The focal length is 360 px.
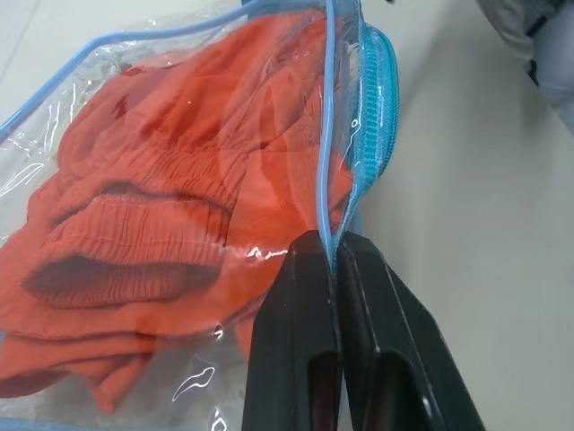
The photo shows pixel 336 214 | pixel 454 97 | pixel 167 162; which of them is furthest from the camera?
pixel 454 97

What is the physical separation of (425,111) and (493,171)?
5.7 centimetres

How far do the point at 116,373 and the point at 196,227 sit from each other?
59mm

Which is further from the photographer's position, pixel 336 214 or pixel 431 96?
pixel 431 96

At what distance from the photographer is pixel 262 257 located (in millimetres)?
110

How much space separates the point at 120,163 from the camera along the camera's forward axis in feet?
0.47

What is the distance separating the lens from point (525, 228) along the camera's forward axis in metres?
0.17

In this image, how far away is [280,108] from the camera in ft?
0.44

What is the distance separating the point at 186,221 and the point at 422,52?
219mm

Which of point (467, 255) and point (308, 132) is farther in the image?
point (467, 255)

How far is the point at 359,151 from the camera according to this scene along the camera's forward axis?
4.23 inches

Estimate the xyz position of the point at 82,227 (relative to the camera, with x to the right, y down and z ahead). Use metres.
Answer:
(-0.073, 0.004, 0.126)

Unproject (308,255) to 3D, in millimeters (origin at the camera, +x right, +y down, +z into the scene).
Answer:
(5, 8, 78)

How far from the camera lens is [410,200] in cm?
18.9

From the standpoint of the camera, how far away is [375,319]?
0.203 ft

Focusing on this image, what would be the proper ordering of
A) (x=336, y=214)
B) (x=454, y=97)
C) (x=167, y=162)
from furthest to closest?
1. (x=454, y=97)
2. (x=167, y=162)
3. (x=336, y=214)

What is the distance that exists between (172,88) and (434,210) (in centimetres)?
14.3

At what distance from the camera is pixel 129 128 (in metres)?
0.15

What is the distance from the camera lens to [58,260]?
0.13 meters

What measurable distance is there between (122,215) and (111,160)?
3.1 cm

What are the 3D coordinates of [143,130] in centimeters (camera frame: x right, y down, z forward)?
(-6.2, -3.7, 15.1)

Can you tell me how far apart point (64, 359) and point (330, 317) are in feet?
0.37

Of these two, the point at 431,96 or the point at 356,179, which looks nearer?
the point at 356,179
